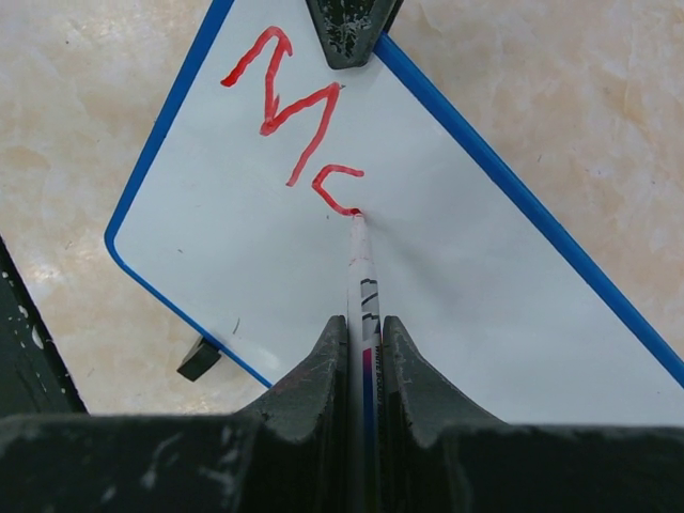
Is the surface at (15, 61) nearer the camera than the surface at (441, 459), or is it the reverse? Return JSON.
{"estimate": "surface at (441, 459)"}
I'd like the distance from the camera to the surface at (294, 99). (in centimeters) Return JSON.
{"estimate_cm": 17}
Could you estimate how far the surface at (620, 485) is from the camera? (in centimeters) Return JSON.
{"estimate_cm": 3}
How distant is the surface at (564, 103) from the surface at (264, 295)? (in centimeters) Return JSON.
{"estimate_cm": 28}
